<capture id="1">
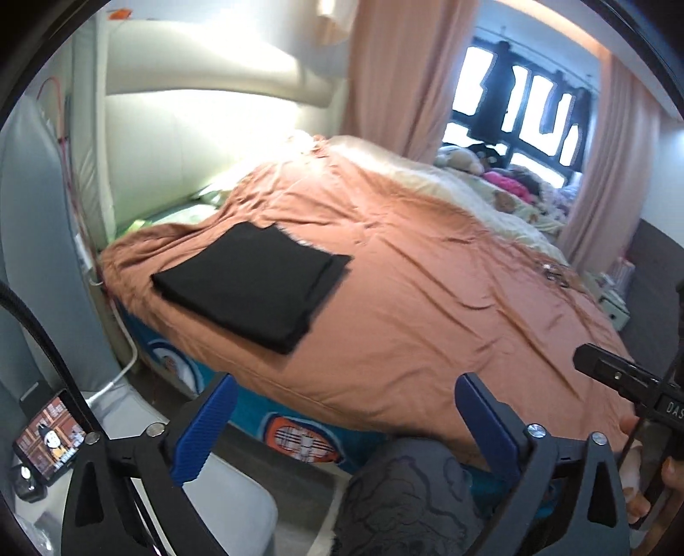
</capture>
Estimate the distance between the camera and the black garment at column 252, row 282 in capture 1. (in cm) 41.7 cm.
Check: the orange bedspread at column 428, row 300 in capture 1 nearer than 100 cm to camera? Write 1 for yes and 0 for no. 1
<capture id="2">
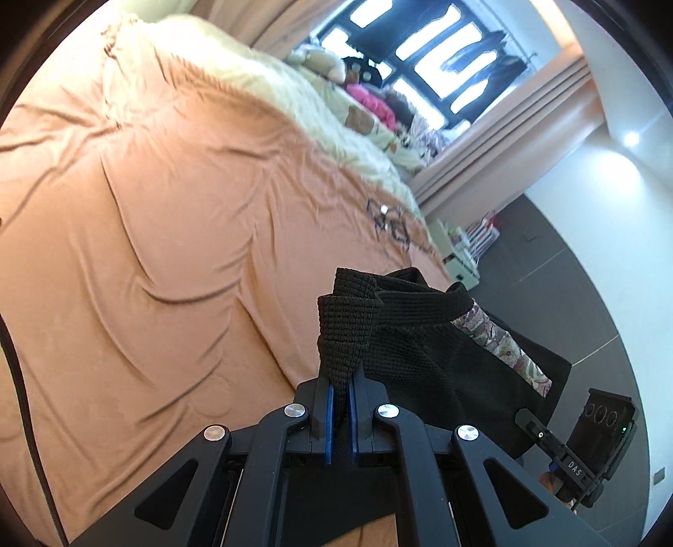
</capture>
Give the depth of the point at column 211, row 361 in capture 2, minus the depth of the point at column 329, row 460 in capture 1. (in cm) -14.2 cm.
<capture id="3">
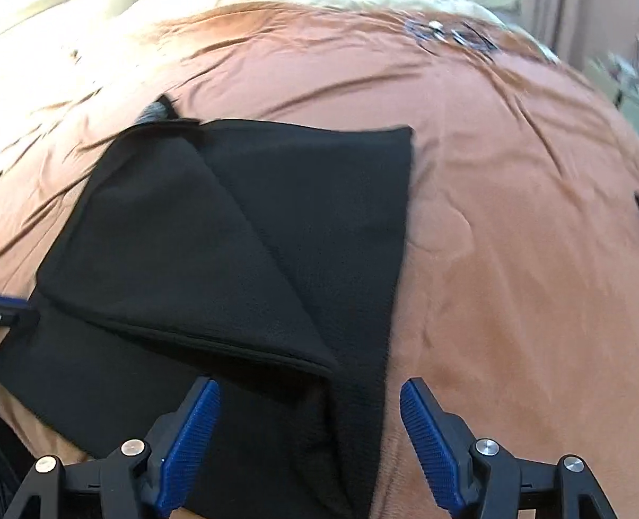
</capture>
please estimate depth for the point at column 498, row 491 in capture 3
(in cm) 5.5 cm.
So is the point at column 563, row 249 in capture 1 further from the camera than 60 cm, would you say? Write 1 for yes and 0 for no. 1
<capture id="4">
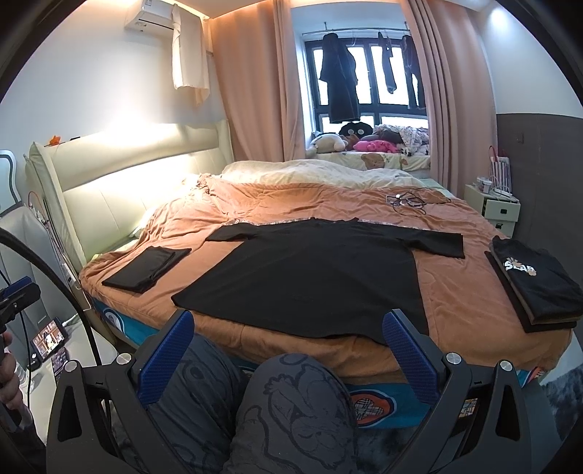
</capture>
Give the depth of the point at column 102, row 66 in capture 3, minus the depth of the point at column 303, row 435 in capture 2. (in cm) 75.4 cm.
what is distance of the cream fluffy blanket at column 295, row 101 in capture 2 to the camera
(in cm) 74.1 cm.
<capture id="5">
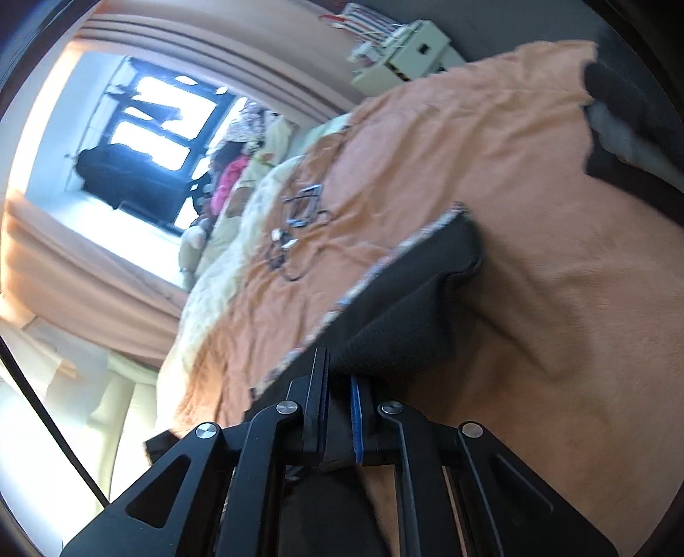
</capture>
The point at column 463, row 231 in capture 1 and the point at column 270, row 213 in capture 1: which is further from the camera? The point at column 463, row 231 in capture 1.
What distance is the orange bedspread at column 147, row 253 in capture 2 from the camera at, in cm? 27.2 cm.
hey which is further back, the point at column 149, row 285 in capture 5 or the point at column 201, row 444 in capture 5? The point at column 149, row 285 in capture 5.
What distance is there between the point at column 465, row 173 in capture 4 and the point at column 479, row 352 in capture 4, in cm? 170.2 cm.
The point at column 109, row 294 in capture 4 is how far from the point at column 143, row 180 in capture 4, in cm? 72.9 cm.
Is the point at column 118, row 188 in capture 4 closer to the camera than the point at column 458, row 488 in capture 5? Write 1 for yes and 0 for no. 0
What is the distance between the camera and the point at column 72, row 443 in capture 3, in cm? 16.1 cm.
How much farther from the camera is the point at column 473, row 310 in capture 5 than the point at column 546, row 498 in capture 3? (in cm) 10.8 cm.
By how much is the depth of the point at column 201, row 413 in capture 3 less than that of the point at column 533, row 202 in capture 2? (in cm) 133.0 cm.
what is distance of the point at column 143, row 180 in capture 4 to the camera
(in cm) 102.1 cm.
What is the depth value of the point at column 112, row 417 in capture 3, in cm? 16.9 cm.
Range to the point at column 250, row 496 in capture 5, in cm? 4.7 cm.
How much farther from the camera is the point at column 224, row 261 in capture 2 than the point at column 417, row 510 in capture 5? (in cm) 31.8 cm.
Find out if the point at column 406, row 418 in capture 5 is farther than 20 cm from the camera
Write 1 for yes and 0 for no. 0
